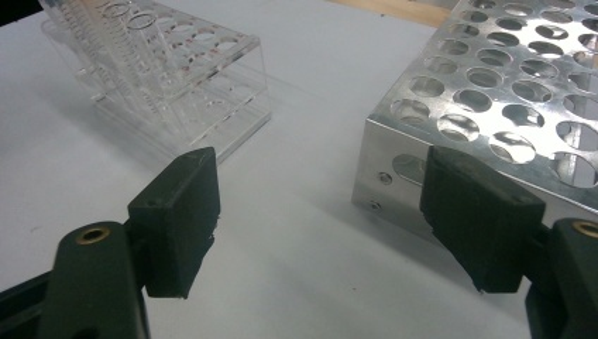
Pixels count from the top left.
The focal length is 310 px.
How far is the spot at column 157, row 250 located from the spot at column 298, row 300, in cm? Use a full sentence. The 3D distance between the spot at column 157, row 250 and the spot at column 298, row 300 comes to 11.5cm.
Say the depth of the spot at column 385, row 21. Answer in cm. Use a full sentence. Relative to the camera, the spot at column 385, row 21 sits at a depth of 36.1cm.
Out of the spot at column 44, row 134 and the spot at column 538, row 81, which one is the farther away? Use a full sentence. Comparing how far the spot at column 44, row 134 and the spot at column 538, row 81 are from the camera, the farther is the spot at column 44, row 134.
